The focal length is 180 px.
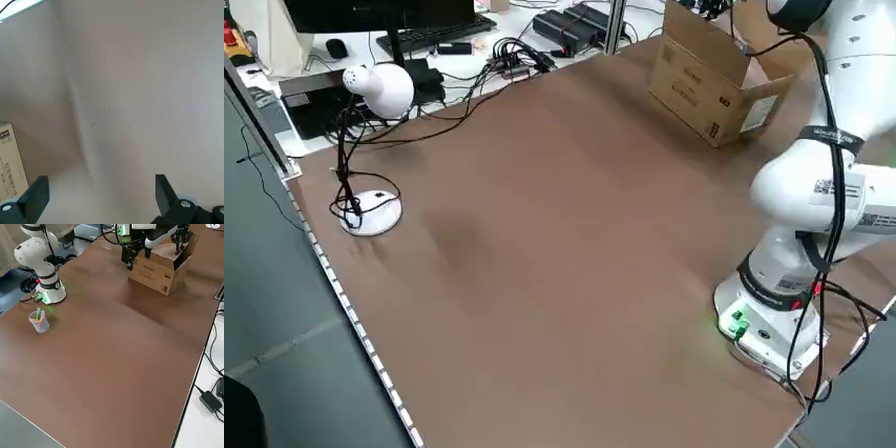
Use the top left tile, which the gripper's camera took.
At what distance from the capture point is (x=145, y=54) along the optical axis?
0.55 m

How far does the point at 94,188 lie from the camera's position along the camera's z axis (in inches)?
25.40

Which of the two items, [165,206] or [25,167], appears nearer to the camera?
[165,206]

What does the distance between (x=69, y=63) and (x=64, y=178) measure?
409 mm

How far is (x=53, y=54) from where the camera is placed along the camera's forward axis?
58.8 cm

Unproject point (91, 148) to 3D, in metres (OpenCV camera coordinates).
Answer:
(-0.072, 0.128, 0.624)

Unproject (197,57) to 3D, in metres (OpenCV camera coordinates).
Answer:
(0.251, -0.160, 0.528)

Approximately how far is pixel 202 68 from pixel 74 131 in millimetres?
454

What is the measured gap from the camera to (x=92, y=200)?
65.5 centimetres

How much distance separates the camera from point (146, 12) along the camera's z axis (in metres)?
0.54

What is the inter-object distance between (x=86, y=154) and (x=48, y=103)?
21.9cm

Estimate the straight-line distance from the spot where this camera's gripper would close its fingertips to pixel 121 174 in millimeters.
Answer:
494

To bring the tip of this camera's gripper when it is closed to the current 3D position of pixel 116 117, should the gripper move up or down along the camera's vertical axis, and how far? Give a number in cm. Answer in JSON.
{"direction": "up", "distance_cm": 3.8}

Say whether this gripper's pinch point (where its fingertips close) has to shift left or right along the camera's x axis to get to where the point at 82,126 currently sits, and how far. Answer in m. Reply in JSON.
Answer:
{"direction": "left", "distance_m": 0.092}

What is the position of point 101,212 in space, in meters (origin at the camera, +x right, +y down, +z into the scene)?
(-0.039, 0.369, 0.658)

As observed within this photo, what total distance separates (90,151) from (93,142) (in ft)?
0.12

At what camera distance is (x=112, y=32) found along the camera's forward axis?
0.56 m

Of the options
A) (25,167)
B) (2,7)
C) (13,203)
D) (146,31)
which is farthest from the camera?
(25,167)

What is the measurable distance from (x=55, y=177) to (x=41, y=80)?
35.6cm

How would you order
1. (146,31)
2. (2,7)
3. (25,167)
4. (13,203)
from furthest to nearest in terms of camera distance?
1. (25,167)
2. (2,7)
3. (146,31)
4. (13,203)

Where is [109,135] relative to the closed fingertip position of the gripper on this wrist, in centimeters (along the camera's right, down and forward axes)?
(0.0, 2.2, 45.2)

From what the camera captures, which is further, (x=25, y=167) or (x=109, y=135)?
(x=25, y=167)

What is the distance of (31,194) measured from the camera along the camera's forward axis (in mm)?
112

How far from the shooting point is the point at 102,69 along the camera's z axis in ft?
1.89

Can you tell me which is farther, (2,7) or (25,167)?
(25,167)

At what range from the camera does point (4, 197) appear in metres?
0.53

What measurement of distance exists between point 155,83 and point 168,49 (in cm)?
10.7
